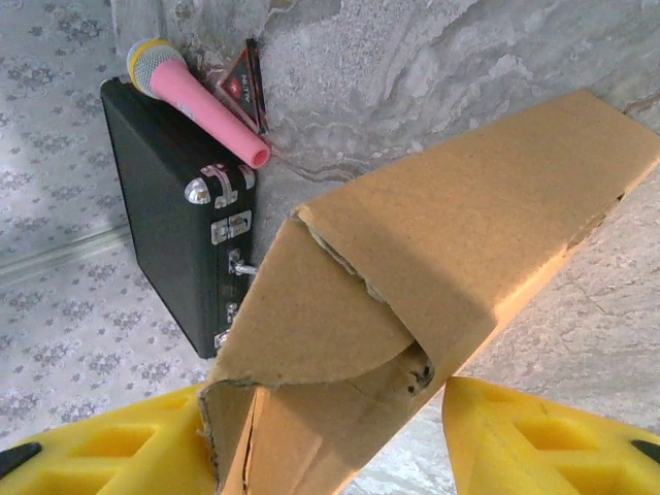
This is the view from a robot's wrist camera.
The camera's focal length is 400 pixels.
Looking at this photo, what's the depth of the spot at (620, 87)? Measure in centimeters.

14.3 cm.

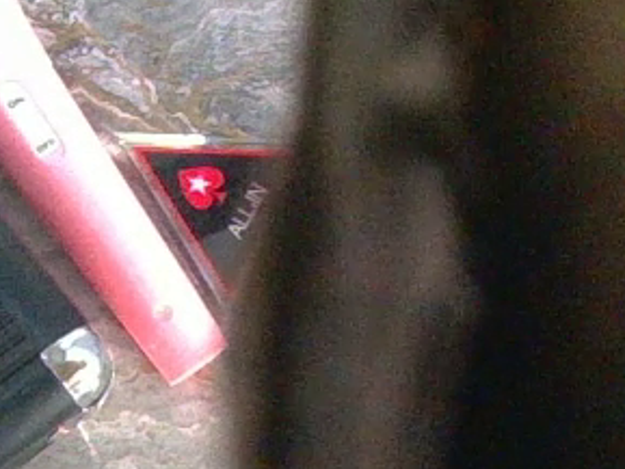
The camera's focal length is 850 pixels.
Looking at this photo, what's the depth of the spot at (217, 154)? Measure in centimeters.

28.1 cm.

